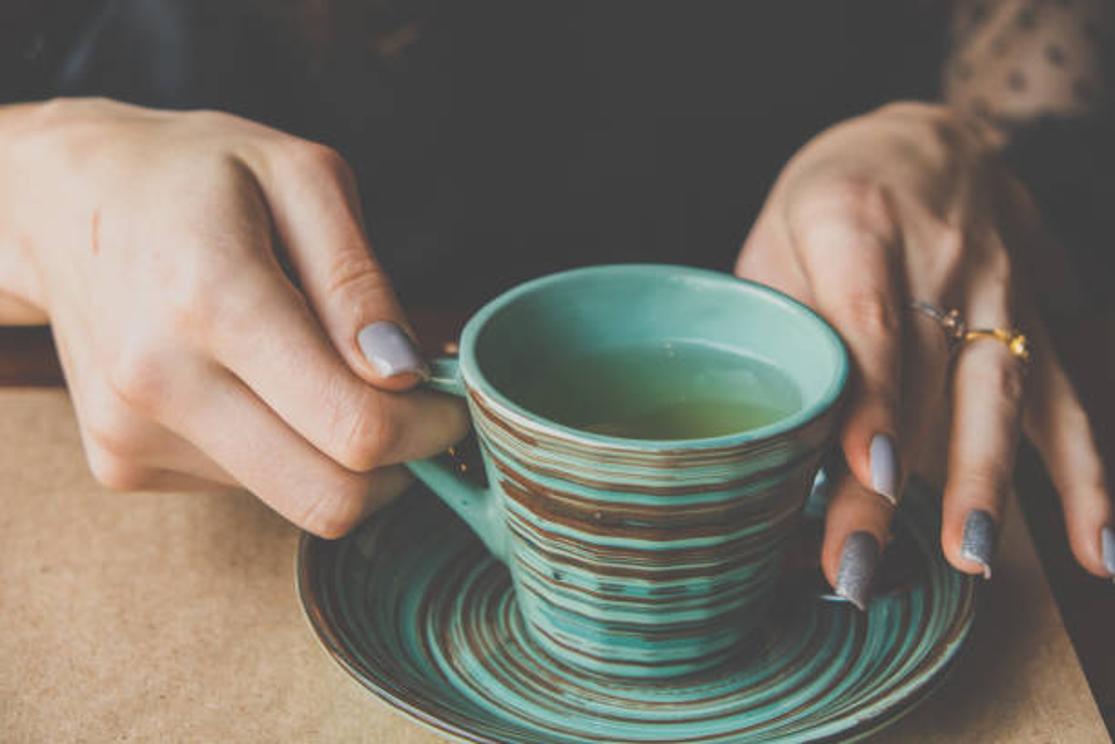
camera proximity the gold ring at <1002, 338> vs the cup rim: cup rim
approx. length of the cup rim (meters): 0.080
the teal ceramic cup measured width (meters): 0.087
the teal ceramic cup depth (meters): 0.272
spatial distance the gold ring at <1002, 338> to the cup rim at <647, 445> (meters): 0.151
